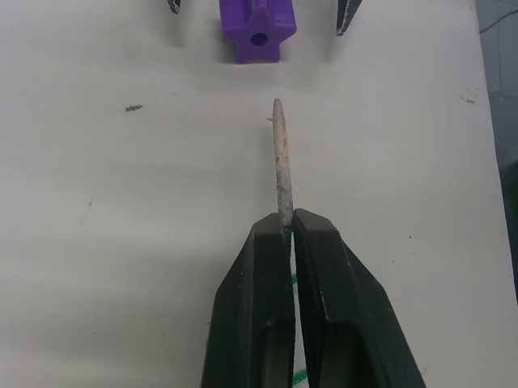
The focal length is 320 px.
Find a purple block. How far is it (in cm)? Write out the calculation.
Pixel: (256, 24)
Edges: (222, 31), (295, 31)
Size in pixels = 295 - 222 = 73 px
True size ~ 3.0 cm
Depth = focal length * true size / size in pixels = 320 * 3.0 / 73 = 13.2 cm
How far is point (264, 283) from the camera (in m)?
0.063
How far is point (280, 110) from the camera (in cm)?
11.6
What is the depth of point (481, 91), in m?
0.151
